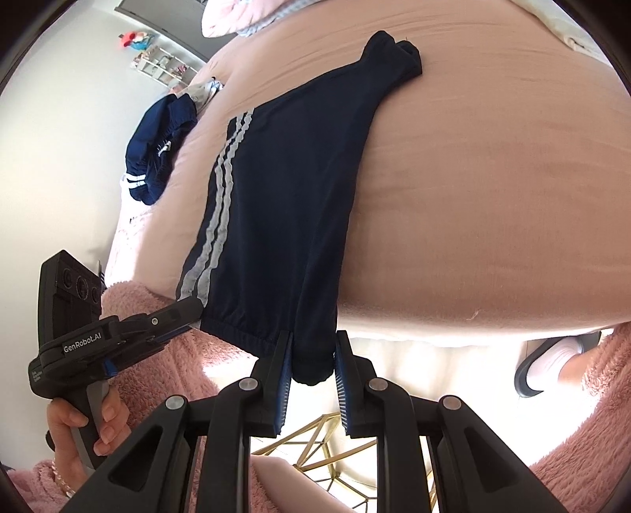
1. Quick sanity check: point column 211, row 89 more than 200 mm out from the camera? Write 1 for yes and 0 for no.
1
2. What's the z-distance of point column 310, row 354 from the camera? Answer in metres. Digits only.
0.108
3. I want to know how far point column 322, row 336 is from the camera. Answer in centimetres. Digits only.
11.0
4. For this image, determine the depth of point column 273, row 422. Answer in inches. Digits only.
2.5
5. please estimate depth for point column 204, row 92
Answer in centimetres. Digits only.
44.2
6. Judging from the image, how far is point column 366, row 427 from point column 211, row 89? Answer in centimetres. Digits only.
67.8
